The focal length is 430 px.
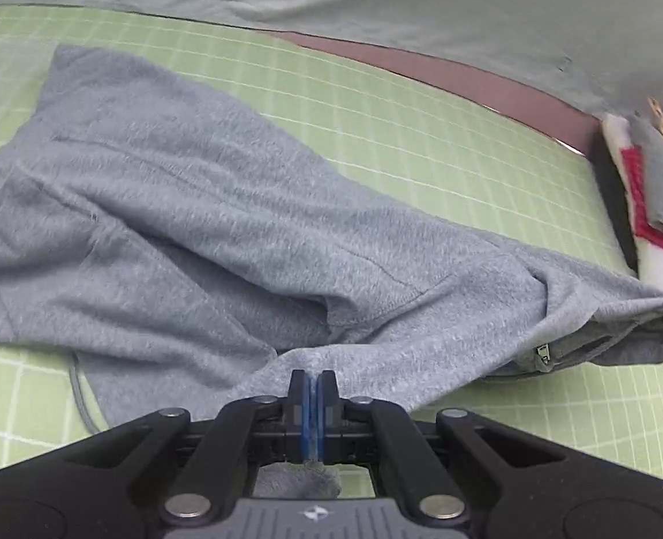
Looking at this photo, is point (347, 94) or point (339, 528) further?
point (347, 94)

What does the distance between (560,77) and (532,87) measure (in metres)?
0.059

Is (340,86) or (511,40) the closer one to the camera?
(340,86)

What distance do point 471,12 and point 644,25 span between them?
12.10 inches

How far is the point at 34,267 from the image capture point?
0.708 ft

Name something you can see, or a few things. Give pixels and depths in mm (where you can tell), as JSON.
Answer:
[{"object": "grey hoodie", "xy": [223, 217]}, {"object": "green grid mat", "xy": [430, 136], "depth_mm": 503}]

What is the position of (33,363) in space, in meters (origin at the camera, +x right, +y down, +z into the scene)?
(-0.187, 0.058, 0.220)

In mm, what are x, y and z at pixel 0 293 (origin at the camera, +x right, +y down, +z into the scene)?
(-211, 14, 216)

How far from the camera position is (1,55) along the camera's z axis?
336mm

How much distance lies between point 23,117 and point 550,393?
0.563 m

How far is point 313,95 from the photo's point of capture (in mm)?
462

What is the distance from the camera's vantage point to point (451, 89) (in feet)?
1.939

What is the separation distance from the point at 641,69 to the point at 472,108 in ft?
1.135

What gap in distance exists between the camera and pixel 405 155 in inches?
18.17

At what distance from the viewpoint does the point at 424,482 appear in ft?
0.218

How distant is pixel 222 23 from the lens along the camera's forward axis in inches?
18.83

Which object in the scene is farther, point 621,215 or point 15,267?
point 621,215

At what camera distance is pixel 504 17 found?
51.2cm
